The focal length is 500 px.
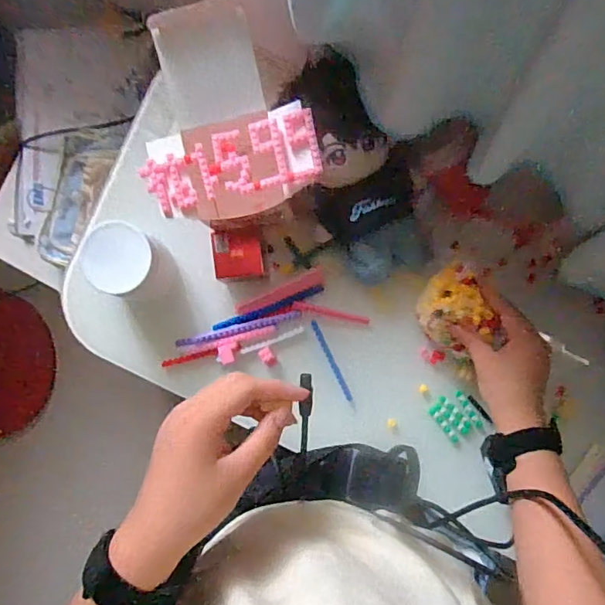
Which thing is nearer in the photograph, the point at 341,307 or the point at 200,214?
the point at 200,214

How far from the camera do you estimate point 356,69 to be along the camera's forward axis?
477 millimetres

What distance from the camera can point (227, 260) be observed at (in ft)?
1.879

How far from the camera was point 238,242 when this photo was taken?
56.9 centimetres

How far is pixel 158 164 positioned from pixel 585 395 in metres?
0.518

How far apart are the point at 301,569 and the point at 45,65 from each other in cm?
84.7

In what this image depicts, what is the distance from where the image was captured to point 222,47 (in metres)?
0.516

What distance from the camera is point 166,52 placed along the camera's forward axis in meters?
0.517

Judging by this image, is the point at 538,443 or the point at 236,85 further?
the point at 236,85

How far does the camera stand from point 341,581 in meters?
0.294

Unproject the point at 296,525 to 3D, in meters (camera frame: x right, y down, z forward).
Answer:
(-0.004, 0.173, 0.369)

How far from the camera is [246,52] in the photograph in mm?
517

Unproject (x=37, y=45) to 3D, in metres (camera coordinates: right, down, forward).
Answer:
(-0.397, -0.379, 0.837)

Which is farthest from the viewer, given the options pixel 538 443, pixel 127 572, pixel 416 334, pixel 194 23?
pixel 416 334

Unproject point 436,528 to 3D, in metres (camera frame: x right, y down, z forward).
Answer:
(0.114, 0.192, 0.397)

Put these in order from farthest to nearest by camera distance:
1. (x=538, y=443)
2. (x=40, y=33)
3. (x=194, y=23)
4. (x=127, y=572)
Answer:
(x=40, y=33)
(x=194, y=23)
(x=538, y=443)
(x=127, y=572)

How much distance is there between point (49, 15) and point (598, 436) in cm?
96.1

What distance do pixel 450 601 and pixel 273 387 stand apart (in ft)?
0.606

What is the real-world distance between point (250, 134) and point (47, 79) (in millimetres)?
513

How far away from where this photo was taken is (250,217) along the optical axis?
0.562 meters

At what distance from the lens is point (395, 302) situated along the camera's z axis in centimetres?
57.7

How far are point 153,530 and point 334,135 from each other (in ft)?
1.268
